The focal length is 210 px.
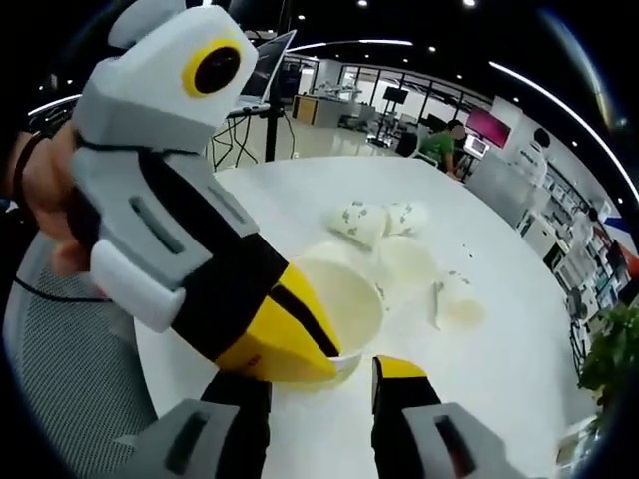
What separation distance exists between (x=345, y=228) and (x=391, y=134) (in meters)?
4.441

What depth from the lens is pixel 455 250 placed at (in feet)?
1.288

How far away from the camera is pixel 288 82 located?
13.432 ft

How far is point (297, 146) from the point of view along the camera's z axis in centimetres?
270.3

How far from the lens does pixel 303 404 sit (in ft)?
0.534

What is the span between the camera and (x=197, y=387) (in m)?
0.148

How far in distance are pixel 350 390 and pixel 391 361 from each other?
0.120m

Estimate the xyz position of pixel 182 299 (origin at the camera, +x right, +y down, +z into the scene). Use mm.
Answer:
(-38, 13, 47)

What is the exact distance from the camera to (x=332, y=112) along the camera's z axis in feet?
12.154

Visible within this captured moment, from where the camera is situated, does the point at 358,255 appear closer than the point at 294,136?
Yes

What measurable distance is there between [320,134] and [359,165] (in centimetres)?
341.6

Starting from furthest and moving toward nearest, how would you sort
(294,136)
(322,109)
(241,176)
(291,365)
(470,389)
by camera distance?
(322,109) > (294,136) > (241,176) > (470,389) > (291,365)

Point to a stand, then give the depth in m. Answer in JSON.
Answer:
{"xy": [271, 135], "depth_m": 0.620}

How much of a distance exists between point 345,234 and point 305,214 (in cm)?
9.3

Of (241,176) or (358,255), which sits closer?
(358,255)

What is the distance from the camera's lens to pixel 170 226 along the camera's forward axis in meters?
0.056

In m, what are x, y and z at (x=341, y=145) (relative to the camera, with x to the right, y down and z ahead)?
(0.342, -1.793, 3.100)

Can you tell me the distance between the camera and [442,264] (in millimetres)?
348
